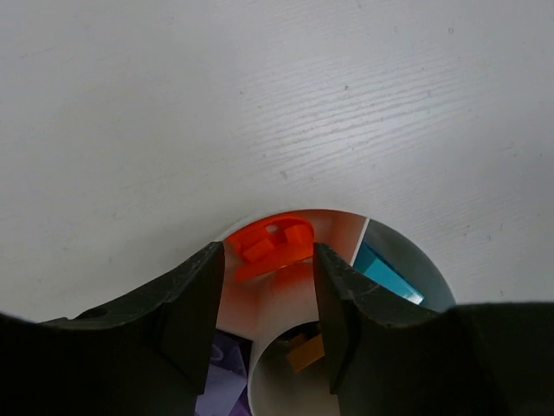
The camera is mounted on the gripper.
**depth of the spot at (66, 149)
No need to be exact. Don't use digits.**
Twenty-four centimetres.

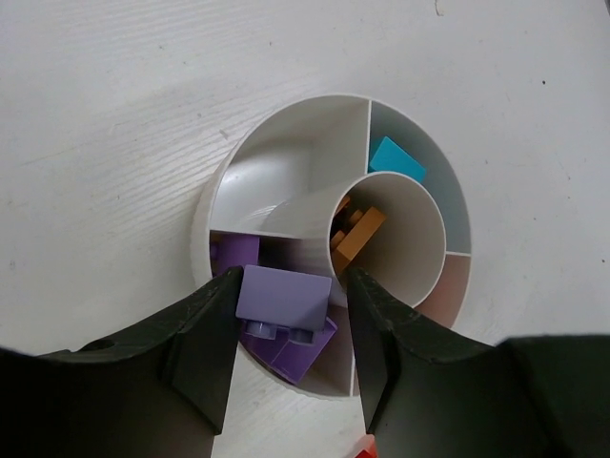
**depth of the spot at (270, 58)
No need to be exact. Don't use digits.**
Twenty-seven centimetres.

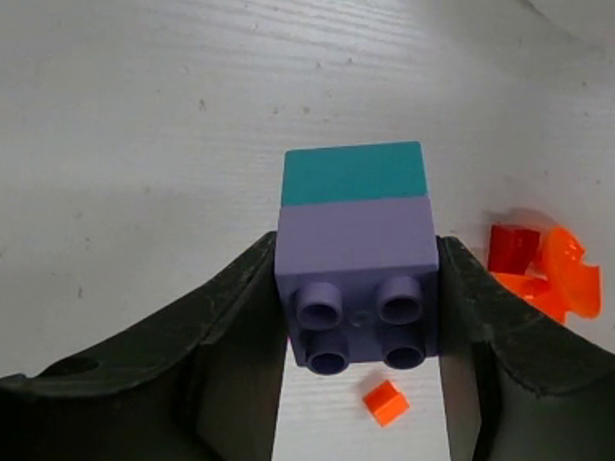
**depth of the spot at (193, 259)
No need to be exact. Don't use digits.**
Twenty-seven centimetres.

